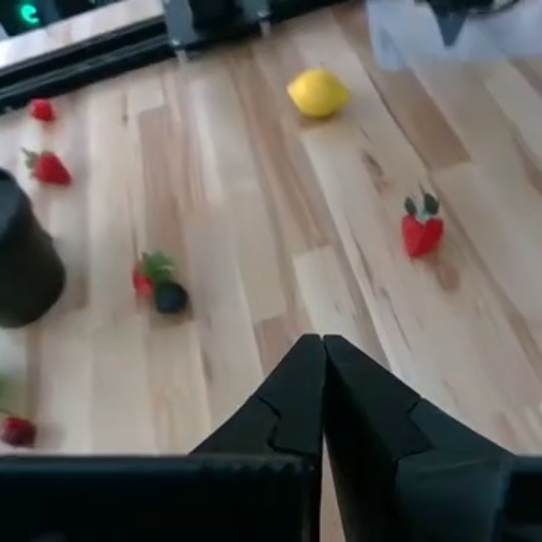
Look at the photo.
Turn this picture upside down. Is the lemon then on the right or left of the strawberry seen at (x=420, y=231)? right
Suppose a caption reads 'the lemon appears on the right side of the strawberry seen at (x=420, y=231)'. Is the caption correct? no
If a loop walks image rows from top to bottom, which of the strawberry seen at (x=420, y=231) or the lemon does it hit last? the strawberry
